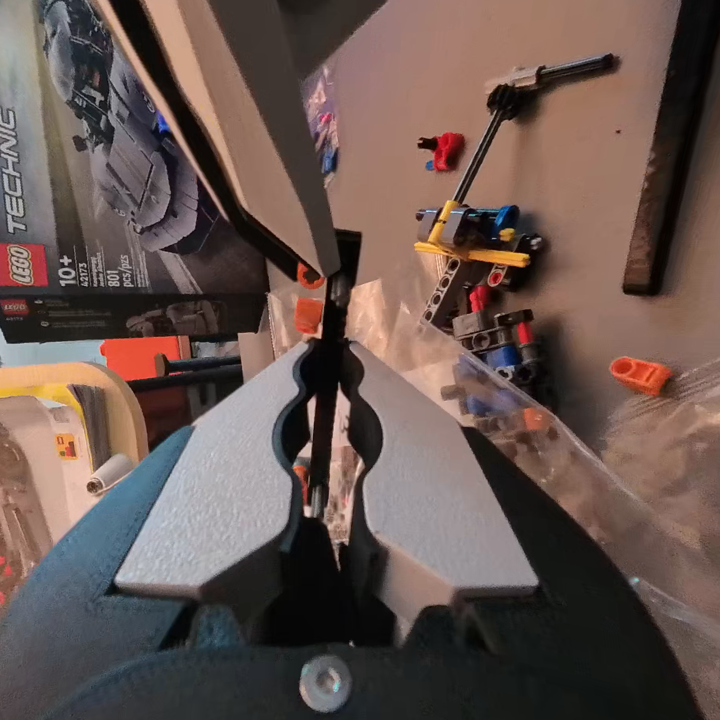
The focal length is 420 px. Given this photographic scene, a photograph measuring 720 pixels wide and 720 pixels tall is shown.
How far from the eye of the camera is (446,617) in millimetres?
57

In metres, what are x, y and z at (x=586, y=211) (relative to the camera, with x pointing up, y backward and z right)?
(0.051, -0.161, 0.079)

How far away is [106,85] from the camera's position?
0.433 m

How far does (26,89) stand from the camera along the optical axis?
0.397 meters

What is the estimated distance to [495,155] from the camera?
0.638 feet

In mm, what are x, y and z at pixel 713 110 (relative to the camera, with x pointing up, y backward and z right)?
(67, -129, 96)

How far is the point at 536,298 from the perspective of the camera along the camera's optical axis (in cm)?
18.0

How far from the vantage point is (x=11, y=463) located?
0.264 metres

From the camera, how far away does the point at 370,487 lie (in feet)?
0.255

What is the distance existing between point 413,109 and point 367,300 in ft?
0.353

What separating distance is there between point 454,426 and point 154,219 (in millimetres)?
444

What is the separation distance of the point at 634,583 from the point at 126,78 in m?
0.579

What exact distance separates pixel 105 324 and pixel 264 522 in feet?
1.462

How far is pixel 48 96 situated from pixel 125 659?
0.532m

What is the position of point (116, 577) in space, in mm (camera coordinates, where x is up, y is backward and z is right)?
(-33, -60, -37)

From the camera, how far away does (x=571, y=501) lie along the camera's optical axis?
0.166 metres

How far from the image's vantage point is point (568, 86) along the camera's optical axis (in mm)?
165

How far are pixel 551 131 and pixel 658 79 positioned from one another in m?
0.036
